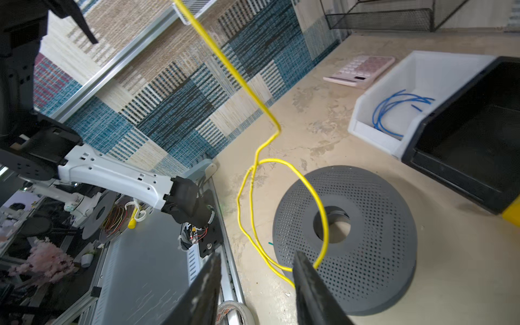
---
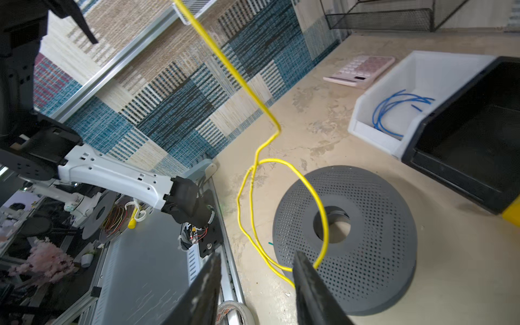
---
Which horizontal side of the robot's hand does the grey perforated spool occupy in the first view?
right
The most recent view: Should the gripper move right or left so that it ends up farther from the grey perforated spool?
left
